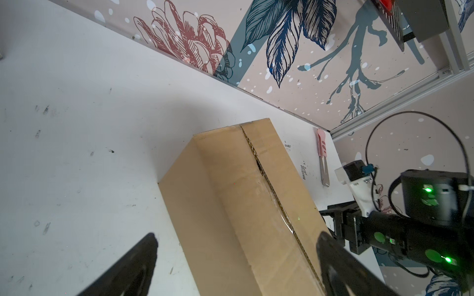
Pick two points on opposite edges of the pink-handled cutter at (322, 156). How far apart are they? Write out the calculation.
Actual size ≈ 22.9 cm
Edges: (320, 128), (325, 186)
Size in the image = √((325 − 320)² + (186 − 128)²) = 58 px
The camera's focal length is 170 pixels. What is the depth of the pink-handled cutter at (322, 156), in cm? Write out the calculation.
Distance from the camera = focal length × actual size / size in the image = 170 × 22.9 / 58 = 67.1 cm
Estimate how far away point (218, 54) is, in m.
0.471
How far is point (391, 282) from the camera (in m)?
0.571
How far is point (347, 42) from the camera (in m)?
0.472
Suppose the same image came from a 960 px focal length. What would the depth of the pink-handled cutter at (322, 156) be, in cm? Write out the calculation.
Distance from the camera = focal length × actual size / size in the image = 960 × 22.9 / 58 = 379.0 cm
